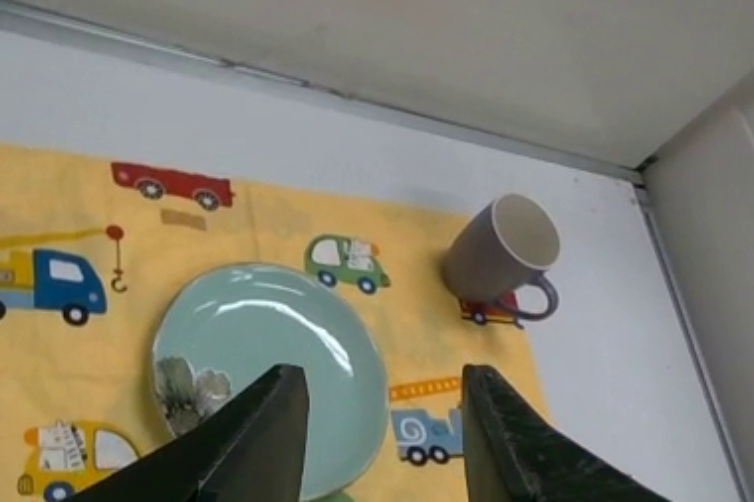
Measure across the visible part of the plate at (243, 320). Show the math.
True size ≈ 20.0 cm
Edges: (185, 289), (381, 448)
Size in pixels = sqrt((381 - 185)^2 + (448 - 289)^2) = 252 px
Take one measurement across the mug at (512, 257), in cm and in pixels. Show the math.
True size ≈ 11.1 cm
Edges: (443, 257), (556, 257)
Size in pixels = 556 - 443 = 113 px
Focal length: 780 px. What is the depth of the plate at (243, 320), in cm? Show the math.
Distance = focal length * true size / size in pixels = 780 * 20.0 / 252 = 61.9 cm
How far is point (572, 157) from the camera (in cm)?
101.3
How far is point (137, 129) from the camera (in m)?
0.661
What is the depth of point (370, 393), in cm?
65.3
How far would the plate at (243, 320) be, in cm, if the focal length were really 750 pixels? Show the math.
Distance = focal length * true size / size in pixels = 750 * 20.0 / 252 = 59.5 cm
